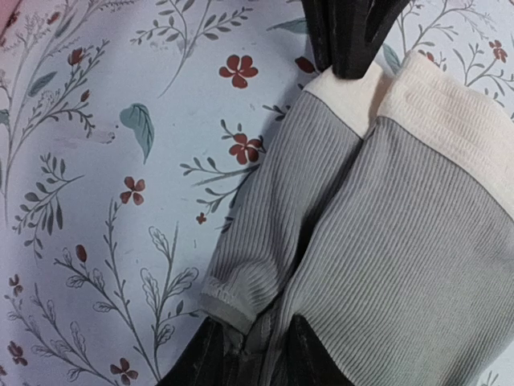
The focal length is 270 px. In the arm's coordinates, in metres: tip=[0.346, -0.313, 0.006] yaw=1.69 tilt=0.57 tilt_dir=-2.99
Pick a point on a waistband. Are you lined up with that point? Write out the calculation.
Waistband: at (450, 117)
Where the gripper would land: (255, 327)
Error right in the image ≈ 0.081 m
Error up in the image ≈ 0.080 m
Image right, in the arm's axes = (cos(yaw), sin(yaw)) = (cos(1.69), sin(1.69)) = (-0.119, 0.993)
Image up, in the arm's axes = (-sin(yaw), cos(yaw)) = (-0.993, -0.119)
Move = error right * image right + error up * image up = 0.081 * (-0.119, 0.993) + 0.080 * (-0.993, -0.119) = (-0.089, 0.071) m
Target = tip + move = (0.346, -0.313) + (-0.089, 0.071) = (0.257, -0.242) m
Distance to move = sqrt((-0.089)^2 + 0.071^2) = 0.114 m
Lined up (within 0.02 m)? 0.114 >= 0.02, so no
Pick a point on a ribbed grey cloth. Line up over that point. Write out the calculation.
Ribbed grey cloth: at (400, 281)
Where the gripper would land: (255, 327)
Error right in the image ≈ 0.054 m
Error up in the image ≈ 0.017 m
Image right, in the arm's axes = (cos(yaw), sin(yaw)) = (cos(1.69), sin(1.69)) = (-0.119, 0.993)
Image up, in the arm's axes = (-sin(yaw), cos(yaw)) = (-0.993, -0.119)
Move = error right * image right + error up * image up = 0.054 * (-0.119, 0.993) + 0.017 * (-0.993, -0.119) = (-0.023, 0.052) m
Target = tip + move = (0.346, -0.313) + (-0.023, 0.052) = (0.323, -0.261) m
Distance to move = sqrt((-0.023)^2 + 0.052^2) = 0.057 m
Lined up already (within 0.02 m)? 0.057 >= 0.02, so no
